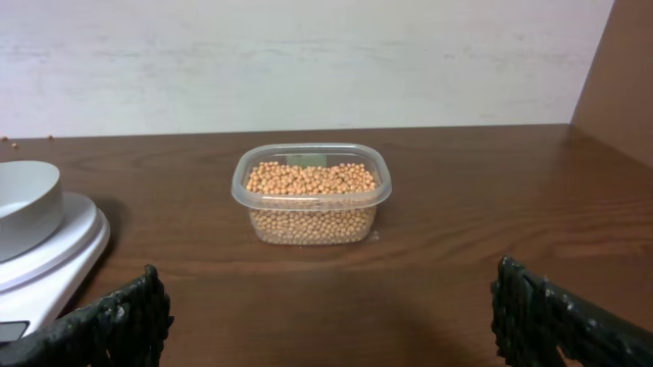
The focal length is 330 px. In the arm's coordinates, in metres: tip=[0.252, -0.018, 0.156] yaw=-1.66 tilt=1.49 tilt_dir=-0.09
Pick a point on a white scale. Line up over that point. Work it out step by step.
White scale: pixel (42, 274)
Going straight down, the gripper lands: below the picture
Gap right in the picture ≈ -0.246 m
Gap up in the picture ≈ 0.142 m
Picture right, in the arm's axes = (cos(yaw), sin(yaw)) = (cos(-1.66), sin(-1.66)) = (-0.089, -0.996)
Picture up, in the arm's axes = (-sin(yaw), cos(yaw)) = (0.996, -0.089)
Move = gap right × picture right + gap up × picture up = -0.246 × (-0.089, -0.996) + 0.142 × (0.996, -0.089) = (0.163, 0.232) m
Target = tip + move = (0.252, -0.018) + (0.163, 0.232) = (0.415, 0.214) m
Distance to move = √(0.163² + 0.232²) = 0.284 m
Already lined up (within 0.02 m)? 0.284 ≥ 0.02, so no
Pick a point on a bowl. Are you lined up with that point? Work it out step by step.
Bowl: pixel (31, 181)
Going straight down, the gripper lands: below the picture
Gap right in the picture ≈ -0.296 m
Gap up in the picture ≈ 0.220 m
Picture right, in the arm's axes = (cos(yaw), sin(yaw)) = (cos(-1.66), sin(-1.66)) = (-0.089, -0.996)
Picture up, in the arm's axes = (-sin(yaw), cos(yaw)) = (0.996, -0.089)
Move = gap right × picture right + gap up × picture up = -0.296 × (-0.089, -0.996) + 0.220 × (0.996, -0.089) = (0.245, 0.275) m
Target = tip + move = (0.252, -0.018) + (0.245, 0.275) = (0.497, 0.257) m
Distance to move = √(0.245² + 0.275²) = 0.368 m
Lined up (within 0.02 m)? 0.368 ≥ 0.02, so no
